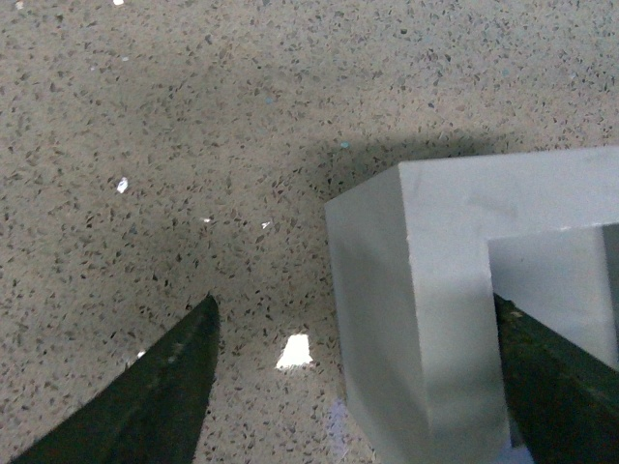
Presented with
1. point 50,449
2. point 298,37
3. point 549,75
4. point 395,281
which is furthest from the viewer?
point 549,75

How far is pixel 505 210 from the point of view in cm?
9.0

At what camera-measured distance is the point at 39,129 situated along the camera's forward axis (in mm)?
145

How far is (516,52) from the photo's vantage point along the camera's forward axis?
0.185 metres

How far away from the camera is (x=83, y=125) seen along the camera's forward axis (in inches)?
5.81

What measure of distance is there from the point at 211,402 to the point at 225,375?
0.012m

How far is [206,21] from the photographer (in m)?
0.159

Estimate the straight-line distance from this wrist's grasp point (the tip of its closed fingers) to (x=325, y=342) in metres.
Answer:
0.064

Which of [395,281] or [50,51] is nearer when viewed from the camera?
[395,281]

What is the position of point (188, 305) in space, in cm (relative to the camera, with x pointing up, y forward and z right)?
(-2.7, 15.2, -4.7)

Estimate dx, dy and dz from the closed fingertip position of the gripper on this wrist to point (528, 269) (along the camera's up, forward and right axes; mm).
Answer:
(10, 6, 51)

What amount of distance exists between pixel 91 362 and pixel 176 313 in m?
0.035

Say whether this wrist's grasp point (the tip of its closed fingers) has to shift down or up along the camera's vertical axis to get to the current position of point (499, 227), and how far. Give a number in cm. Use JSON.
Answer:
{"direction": "up", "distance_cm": 2.1}

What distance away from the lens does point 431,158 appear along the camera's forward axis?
6.84 inches

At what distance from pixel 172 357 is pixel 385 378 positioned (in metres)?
0.062

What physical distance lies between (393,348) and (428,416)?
0.065 feet

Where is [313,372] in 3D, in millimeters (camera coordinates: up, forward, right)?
(-55, 158, 2)

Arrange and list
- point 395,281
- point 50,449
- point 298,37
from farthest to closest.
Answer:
point 298,37 > point 395,281 > point 50,449

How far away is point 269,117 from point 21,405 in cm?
14.3

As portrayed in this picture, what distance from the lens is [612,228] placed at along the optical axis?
0.108 meters

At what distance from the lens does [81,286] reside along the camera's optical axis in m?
0.144

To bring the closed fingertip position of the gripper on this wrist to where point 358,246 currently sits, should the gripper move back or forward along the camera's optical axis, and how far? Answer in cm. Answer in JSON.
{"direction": "forward", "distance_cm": 2.0}

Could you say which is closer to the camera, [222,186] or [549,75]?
[222,186]

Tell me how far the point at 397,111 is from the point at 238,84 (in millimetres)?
70

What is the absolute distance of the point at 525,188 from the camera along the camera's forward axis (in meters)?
0.091

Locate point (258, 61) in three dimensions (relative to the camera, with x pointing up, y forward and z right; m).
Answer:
(0.074, 0.162, -0.021)

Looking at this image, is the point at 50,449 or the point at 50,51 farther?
the point at 50,51
